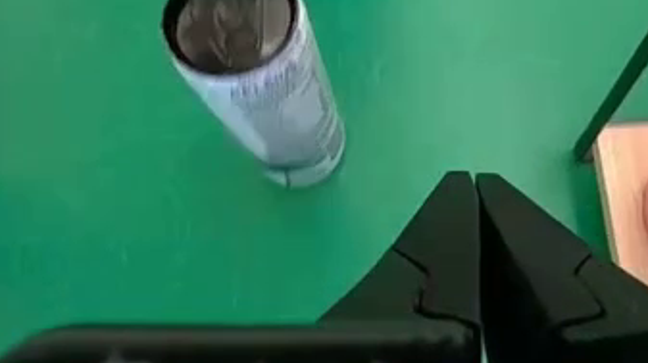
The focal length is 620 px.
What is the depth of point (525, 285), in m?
0.070
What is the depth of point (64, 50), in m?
0.417
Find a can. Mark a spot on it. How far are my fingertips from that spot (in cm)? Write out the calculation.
Where the fingertips would meet: at (475, 200), depth ≈ 10.9 cm
Can: at (239, 33), depth ≈ 24.4 cm
Forward = object depth - fingertip depth = 24.4 - 10.9 = 13.5 cm
Right of the fingertips ≈ -7.9 cm
Down from the fingertips ≈ -4.2 cm
Distance = √(forward² + right² + down²) = √(13.5² + (-7.9)² + (-4.2)²) = 16.2 cm
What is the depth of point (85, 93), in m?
0.405
